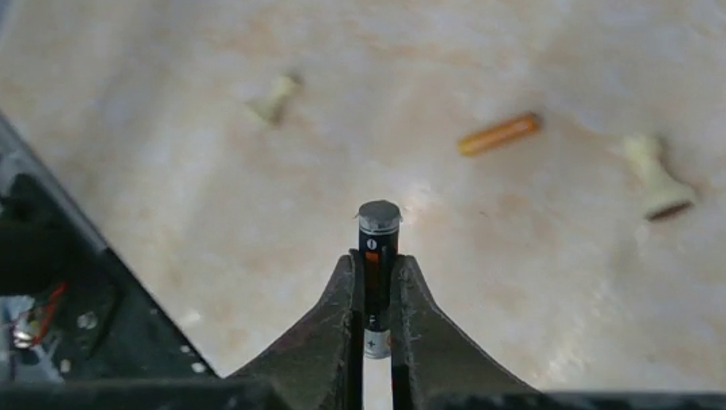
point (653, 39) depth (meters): 0.266
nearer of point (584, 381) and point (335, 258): point (584, 381)
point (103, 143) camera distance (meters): 0.511
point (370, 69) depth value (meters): 0.358
